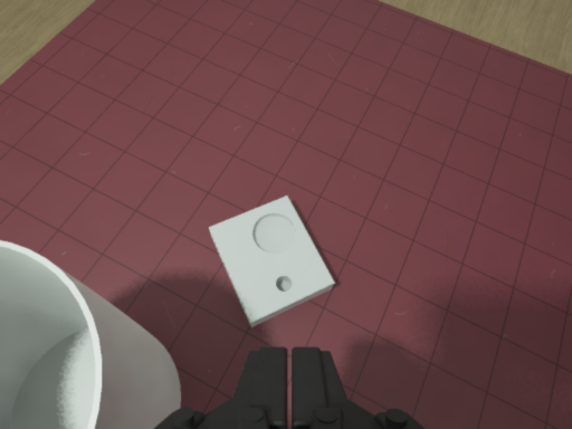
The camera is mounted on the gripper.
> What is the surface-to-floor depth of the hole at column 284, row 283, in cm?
1.0 centimetres
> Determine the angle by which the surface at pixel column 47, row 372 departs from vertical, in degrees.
90 degrees
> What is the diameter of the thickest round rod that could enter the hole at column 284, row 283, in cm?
1.0 centimetres
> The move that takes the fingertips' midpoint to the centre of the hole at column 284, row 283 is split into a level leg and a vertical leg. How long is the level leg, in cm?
5.7 centimetres
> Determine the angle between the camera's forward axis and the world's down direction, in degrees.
26 degrees
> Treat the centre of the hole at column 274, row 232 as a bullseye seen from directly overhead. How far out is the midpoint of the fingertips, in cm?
9.0 centimetres
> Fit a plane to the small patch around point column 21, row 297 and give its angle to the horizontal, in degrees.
89 degrees
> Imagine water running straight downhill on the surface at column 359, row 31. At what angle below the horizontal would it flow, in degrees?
0 degrees
